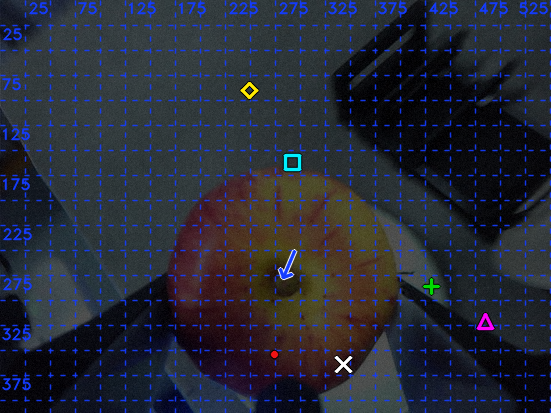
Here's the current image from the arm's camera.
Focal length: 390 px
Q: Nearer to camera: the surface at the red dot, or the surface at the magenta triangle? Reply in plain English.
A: The surface at the red dot is closer.
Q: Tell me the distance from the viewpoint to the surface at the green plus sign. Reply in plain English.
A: 33.1 centimetres.
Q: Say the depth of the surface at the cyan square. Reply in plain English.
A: About 41.6 centimetres.
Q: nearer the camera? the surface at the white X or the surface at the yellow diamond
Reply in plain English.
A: The nearer one is the surface at the white X.
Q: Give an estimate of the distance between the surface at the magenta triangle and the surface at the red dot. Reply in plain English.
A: Looks like 29.4 centimetres.
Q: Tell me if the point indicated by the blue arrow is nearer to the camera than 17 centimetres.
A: Yes.
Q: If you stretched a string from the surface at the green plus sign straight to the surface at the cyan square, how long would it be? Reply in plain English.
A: roughly 18.4 centimetres
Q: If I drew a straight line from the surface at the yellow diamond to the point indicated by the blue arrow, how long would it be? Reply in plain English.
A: Approximately 39.2 centimetres.
